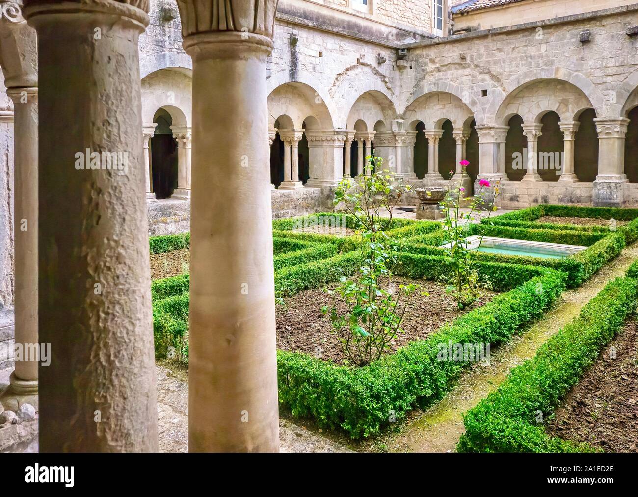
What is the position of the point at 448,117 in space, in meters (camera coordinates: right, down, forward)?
(3.91, -3.95, 16.50)

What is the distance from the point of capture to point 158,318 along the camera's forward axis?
5.30 m

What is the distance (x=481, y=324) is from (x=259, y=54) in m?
3.63

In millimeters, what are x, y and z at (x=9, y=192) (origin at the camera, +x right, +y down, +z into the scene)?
(-2982, -538, 5266)

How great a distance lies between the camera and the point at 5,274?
520cm

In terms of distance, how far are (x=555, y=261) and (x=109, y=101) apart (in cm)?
695

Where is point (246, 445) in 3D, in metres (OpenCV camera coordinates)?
(-0.30, 0.82, 2.29)

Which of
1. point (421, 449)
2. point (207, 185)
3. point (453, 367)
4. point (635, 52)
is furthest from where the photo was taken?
point (635, 52)

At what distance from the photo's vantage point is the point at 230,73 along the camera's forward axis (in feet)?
7.09

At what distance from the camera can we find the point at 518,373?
3957 millimetres

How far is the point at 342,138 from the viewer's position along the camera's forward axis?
48.6 ft

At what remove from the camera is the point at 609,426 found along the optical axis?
11.8 ft

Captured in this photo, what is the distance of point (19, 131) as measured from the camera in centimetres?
362

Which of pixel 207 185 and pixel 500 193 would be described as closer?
pixel 207 185

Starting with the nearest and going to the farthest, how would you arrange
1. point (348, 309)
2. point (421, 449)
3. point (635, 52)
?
point (421, 449)
point (348, 309)
point (635, 52)

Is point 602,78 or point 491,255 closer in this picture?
point 491,255

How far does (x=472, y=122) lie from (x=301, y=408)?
16010 millimetres

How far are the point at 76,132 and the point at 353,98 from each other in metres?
13.9

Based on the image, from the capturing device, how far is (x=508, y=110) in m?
15.3

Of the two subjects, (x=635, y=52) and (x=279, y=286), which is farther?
(x=635, y=52)

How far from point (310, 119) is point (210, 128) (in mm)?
13143

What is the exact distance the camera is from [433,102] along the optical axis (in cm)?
1670
